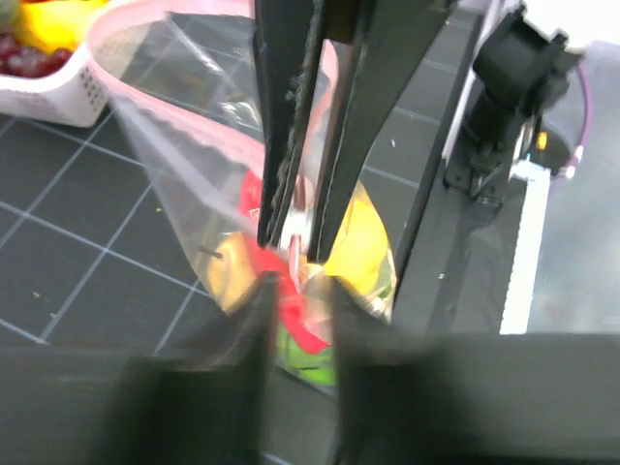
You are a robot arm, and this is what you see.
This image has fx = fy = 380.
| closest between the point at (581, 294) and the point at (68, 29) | point at (581, 294) |
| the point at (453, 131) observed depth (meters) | 0.476 |
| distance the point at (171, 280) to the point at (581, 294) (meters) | 0.420 |
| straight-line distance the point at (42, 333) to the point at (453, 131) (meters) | 0.506 |
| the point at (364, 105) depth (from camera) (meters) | 0.091 |
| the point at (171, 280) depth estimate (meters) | 0.387 |
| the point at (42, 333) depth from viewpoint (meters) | 0.361 |
